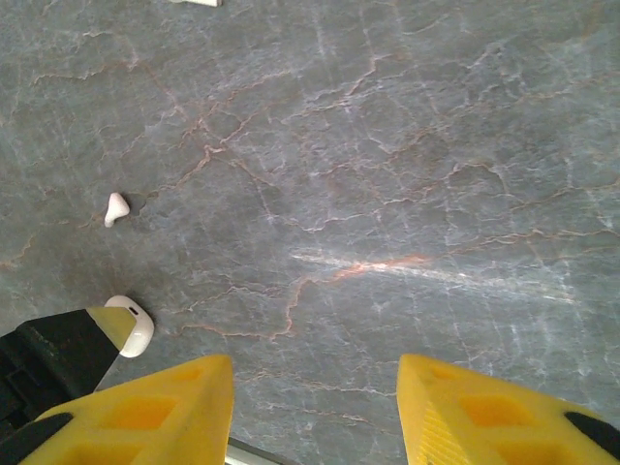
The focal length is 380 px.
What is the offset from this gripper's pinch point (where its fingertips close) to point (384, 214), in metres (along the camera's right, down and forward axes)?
(0.035, -0.043, 0.097)

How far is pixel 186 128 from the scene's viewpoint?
219 millimetres

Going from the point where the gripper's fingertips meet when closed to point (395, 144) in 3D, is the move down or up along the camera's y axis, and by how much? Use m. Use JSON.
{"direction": "up", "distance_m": 0.074}

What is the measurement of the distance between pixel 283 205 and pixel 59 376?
16.7cm

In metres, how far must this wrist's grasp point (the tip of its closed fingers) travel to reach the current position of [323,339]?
0.146

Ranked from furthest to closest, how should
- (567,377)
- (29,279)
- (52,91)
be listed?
(29,279), (52,91), (567,377)

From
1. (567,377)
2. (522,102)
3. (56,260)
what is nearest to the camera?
(522,102)

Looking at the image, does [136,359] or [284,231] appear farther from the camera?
[136,359]

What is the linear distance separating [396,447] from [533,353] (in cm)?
11.4

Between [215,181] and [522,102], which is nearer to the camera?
[522,102]

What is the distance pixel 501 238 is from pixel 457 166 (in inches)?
1.54

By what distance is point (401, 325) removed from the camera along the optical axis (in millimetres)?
210

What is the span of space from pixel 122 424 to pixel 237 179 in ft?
0.537

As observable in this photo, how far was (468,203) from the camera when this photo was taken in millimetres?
172

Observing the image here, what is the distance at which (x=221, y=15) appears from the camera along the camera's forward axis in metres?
0.186

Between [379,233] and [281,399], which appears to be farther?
[281,399]

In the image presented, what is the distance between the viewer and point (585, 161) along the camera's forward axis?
0.148 meters

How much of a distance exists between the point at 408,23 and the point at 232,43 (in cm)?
8.7

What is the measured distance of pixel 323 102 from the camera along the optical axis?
0.596 ft

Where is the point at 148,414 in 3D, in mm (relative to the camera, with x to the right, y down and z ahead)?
(-31, 35, 71)

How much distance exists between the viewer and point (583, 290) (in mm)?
165

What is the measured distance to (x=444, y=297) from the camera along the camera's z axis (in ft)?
0.634

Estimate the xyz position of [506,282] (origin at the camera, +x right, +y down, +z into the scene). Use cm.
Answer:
(9.1, 2.5, 17.8)

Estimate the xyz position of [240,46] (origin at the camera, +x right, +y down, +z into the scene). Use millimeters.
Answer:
(-37, -91, 188)

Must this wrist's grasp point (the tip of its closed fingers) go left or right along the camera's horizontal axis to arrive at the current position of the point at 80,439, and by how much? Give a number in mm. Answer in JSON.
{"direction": "left", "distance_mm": 36}

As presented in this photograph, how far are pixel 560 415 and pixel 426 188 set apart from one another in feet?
0.411

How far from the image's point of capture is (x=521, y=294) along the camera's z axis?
0.177m
